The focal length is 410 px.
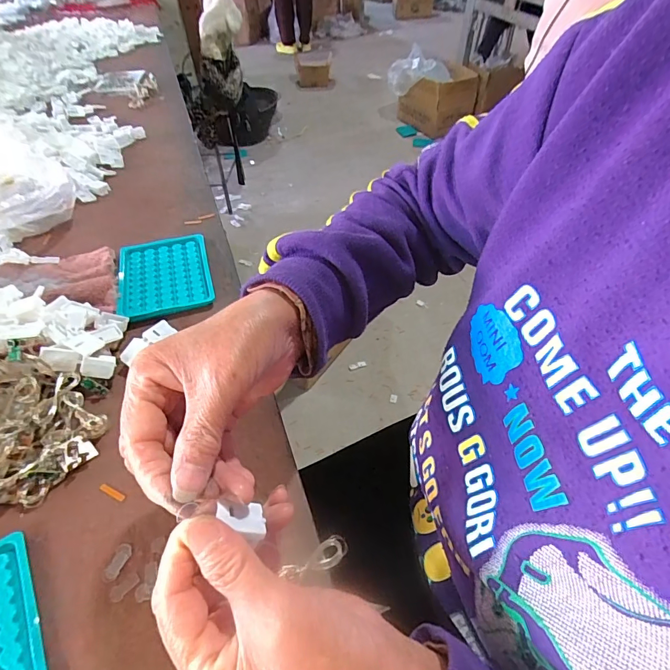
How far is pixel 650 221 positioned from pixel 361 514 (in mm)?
490

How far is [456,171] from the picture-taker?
29.0 centimetres

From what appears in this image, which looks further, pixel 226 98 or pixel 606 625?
pixel 226 98

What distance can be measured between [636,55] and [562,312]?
0.371ft

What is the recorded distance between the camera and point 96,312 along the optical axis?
1.297 feet

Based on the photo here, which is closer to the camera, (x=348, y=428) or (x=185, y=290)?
(x=185, y=290)

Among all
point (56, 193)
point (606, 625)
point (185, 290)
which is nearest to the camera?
point (606, 625)

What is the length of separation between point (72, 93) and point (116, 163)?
0.416m

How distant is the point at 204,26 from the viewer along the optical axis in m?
1.349

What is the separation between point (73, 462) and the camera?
304 millimetres

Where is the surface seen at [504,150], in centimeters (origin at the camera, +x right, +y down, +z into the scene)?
(10.2, -11.1, 25.0)

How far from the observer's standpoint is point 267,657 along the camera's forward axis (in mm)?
161

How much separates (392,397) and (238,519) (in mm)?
1046

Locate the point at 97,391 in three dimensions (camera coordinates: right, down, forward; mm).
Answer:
(-204, 49, 356)

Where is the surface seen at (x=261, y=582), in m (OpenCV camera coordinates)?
(-0.030, 0.103, 0.172)

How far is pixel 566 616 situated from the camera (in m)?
0.177

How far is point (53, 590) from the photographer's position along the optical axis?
0.258m

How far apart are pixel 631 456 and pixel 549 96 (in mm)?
184

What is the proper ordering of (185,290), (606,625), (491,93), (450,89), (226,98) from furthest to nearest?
(491,93) > (450,89) > (226,98) > (185,290) > (606,625)

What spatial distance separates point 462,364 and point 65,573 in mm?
287

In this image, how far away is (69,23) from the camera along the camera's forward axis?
1.207 m

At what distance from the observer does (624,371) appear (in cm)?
17.6

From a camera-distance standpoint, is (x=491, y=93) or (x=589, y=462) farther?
(x=491, y=93)
